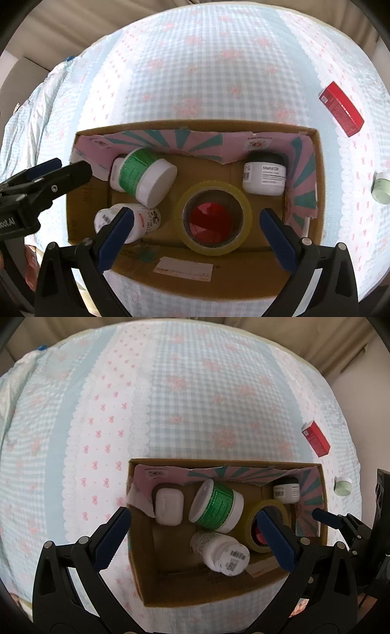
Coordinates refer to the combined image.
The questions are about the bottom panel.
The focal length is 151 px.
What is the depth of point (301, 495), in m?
0.249
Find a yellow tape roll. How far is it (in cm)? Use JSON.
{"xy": [249, 524], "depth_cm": 20.9}
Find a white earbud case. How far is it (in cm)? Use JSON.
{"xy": [169, 506], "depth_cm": 20.8}
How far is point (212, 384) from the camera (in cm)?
29.9
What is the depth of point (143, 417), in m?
0.252
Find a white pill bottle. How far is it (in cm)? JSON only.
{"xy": [222, 552], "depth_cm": 13.1}
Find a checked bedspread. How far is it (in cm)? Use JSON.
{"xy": [195, 402], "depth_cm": 27.9}
